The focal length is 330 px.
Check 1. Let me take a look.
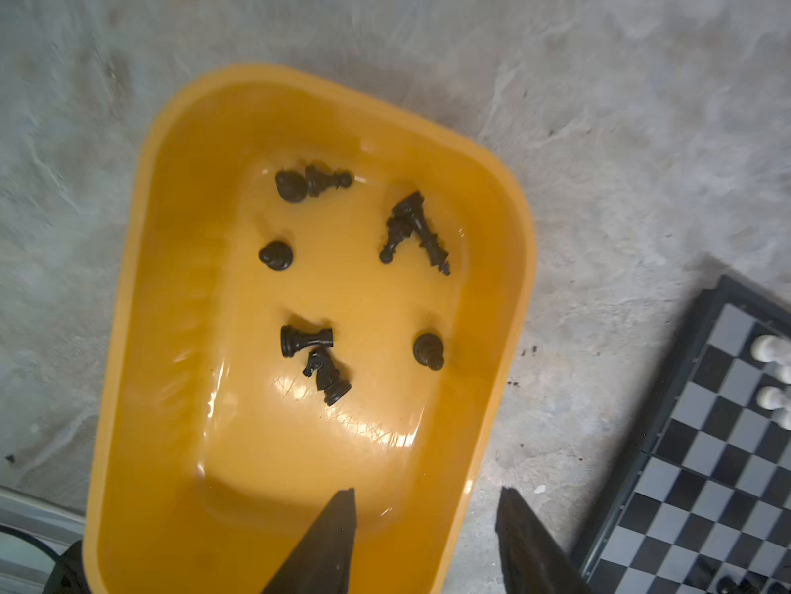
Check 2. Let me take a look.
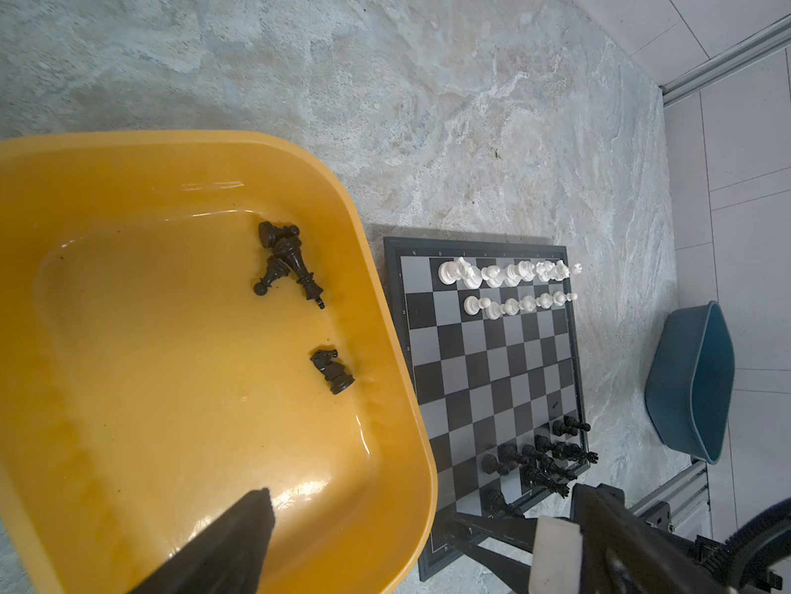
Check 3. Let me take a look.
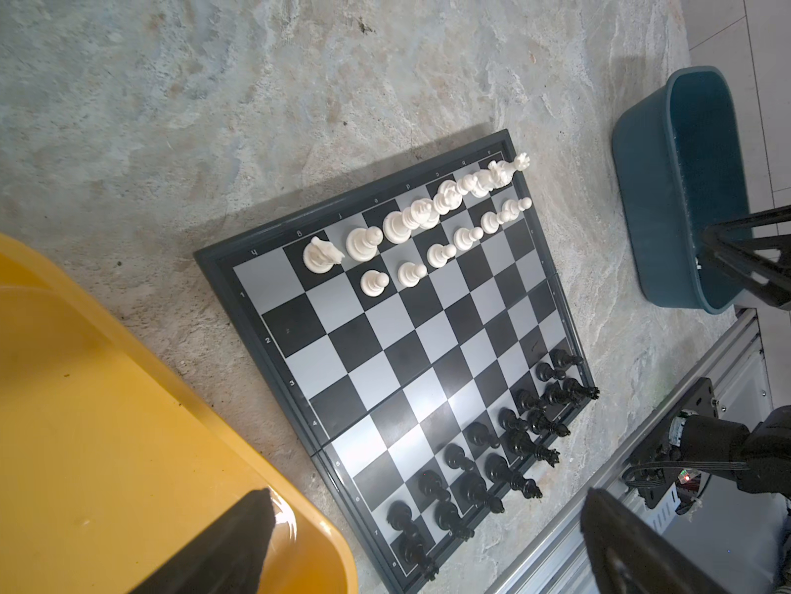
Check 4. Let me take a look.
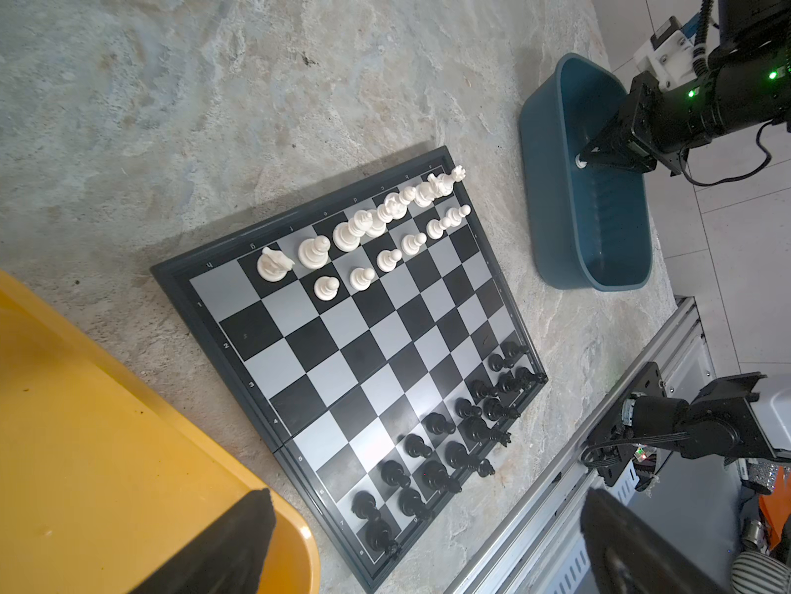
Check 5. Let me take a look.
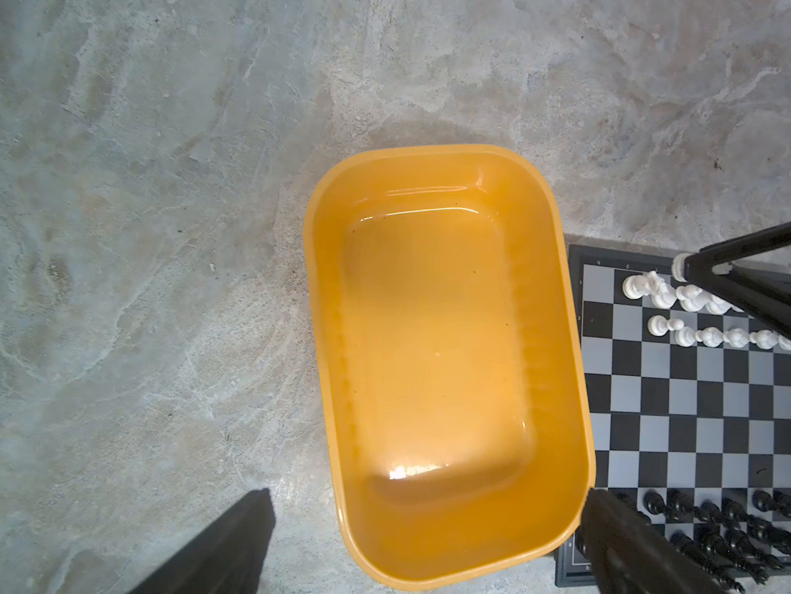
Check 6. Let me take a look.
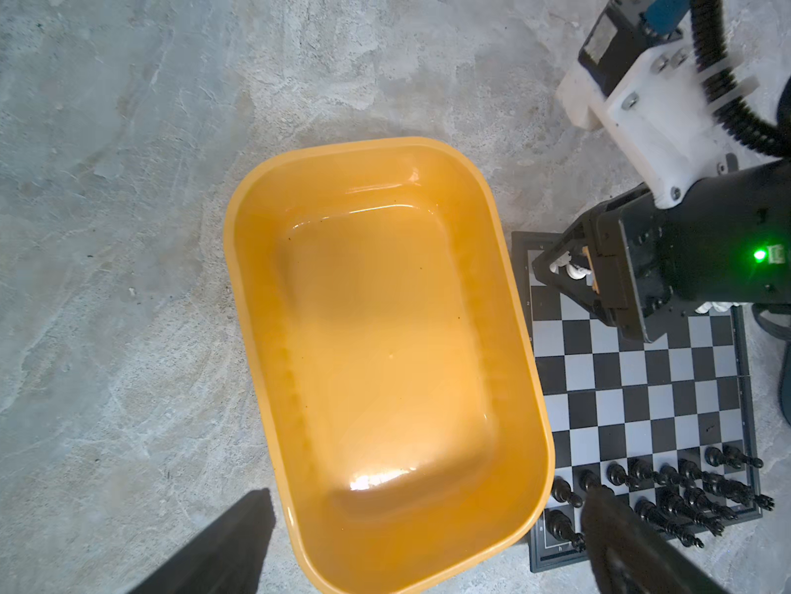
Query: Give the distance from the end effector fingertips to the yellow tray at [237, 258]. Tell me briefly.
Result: Around 154 mm to the yellow tray at [237, 258].
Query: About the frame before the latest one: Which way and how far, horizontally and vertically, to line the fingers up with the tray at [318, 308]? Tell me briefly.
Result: 60 mm left and 7 mm up, roughly.
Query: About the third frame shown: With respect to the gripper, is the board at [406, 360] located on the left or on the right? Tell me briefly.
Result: The answer is left.
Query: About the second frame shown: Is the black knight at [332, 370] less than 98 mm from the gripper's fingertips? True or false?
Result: False.
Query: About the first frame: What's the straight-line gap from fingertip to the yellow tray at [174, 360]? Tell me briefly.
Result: 153 mm in a straight line.
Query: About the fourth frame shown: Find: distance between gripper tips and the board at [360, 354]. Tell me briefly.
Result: The fingertips are 166 mm from the board at [360, 354].
